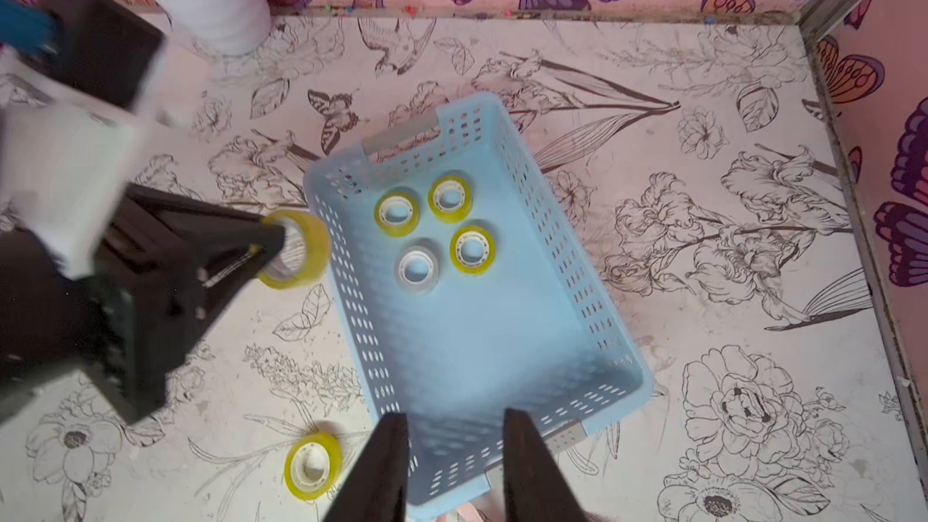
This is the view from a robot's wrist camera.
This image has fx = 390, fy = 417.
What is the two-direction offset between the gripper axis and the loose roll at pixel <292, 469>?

5.8 inches left, 10.6 inches down.

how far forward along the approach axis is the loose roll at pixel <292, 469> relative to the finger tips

6.2 inches.

